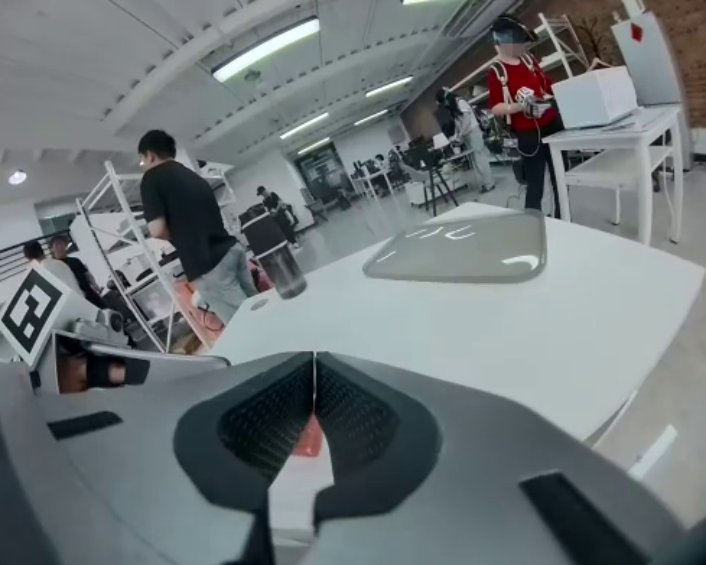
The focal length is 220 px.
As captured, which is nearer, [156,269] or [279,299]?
[279,299]

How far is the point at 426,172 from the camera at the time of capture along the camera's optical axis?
2.614 m

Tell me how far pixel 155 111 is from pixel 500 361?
357.1cm

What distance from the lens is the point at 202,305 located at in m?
1.312

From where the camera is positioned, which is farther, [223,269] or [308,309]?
[223,269]

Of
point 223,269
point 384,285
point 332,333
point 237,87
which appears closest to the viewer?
point 332,333

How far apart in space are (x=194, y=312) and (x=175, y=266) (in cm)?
54.9

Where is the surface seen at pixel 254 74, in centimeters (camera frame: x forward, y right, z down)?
(155.6, -100.6, -224.8)

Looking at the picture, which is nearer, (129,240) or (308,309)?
(308,309)

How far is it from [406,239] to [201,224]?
0.988 metres

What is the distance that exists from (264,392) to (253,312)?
21.75 inches

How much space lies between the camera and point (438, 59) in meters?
3.400

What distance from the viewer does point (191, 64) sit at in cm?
103.4

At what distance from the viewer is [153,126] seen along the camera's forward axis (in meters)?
1.708

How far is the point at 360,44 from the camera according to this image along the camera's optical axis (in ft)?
7.323

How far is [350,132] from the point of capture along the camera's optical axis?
4672mm

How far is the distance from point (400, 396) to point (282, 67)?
379.9cm

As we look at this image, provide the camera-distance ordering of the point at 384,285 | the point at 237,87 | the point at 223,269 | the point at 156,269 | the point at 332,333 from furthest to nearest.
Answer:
the point at 237,87 > the point at 156,269 > the point at 223,269 > the point at 384,285 > the point at 332,333

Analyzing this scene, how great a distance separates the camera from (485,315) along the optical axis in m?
0.270

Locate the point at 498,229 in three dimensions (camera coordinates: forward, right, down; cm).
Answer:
(41.6, 30.9, -10.1)

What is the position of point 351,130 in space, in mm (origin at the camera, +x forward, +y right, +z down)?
(4667, 69, -3767)

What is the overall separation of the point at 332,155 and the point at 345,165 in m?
0.415

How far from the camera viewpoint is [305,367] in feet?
0.347
